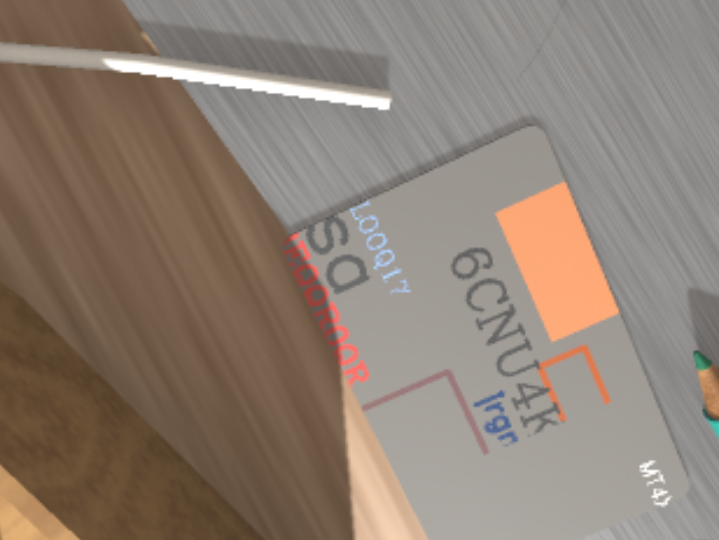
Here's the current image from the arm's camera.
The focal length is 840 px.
distance from camera to point 24,204? Round it. Answer: approximately 16 centimeters
How far from the camera would you say point 601,391 is? Round it. Answer: approximately 18 centimeters
So is the card at pixel 491,356 further from the camera than 10 centimeters, would you say? Yes or no? Answer: yes
hey which is further back, point 10,300 or point 419,534 Answer: point 419,534
What's the range from the camera to point 8,132? Round it. Answer: approximately 15 centimeters
Could you tell me how far apart point 24,204 and the card at pixel 491,356 really are? Round it. Answer: approximately 10 centimeters
At what distance from the camera does point 573,405 appear? Round it. Answer: approximately 18 centimeters
How far is point 654,262 from where the picture was taken? Round it. Answer: approximately 17 centimeters
